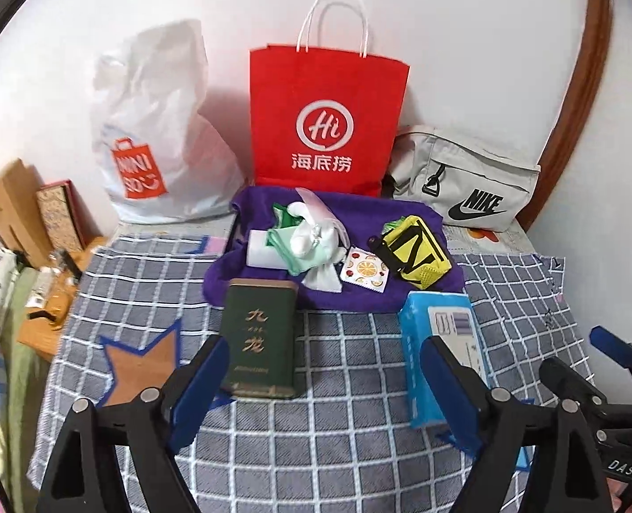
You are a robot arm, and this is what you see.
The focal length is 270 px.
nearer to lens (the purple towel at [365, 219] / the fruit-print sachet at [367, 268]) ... The fruit-print sachet
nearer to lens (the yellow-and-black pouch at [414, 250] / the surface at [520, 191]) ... The yellow-and-black pouch at [414, 250]
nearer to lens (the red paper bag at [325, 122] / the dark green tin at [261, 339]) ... The dark green tin
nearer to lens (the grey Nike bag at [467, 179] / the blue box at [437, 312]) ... The blue box
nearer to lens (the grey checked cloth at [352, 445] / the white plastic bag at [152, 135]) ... The grey checked cloth
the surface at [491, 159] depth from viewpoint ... 41.3 cm
